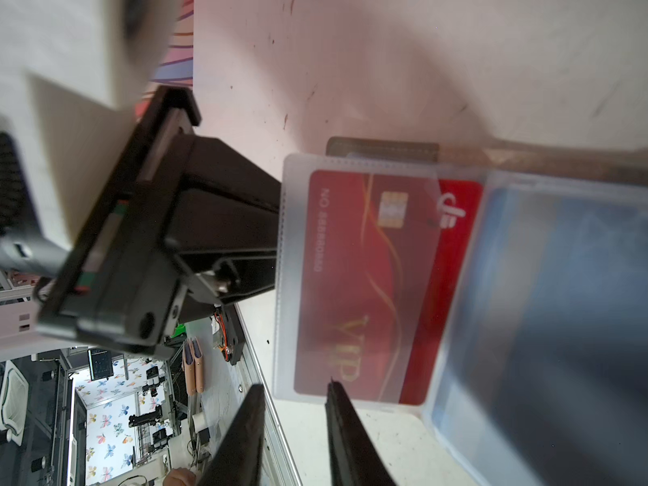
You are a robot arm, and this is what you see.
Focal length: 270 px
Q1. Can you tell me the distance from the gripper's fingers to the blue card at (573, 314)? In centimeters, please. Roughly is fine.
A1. 8 cm.

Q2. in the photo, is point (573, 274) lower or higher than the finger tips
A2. Higher.

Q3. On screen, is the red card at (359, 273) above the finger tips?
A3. Yes.

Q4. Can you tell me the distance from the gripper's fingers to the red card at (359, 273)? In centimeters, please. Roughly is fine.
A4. 5 cm.

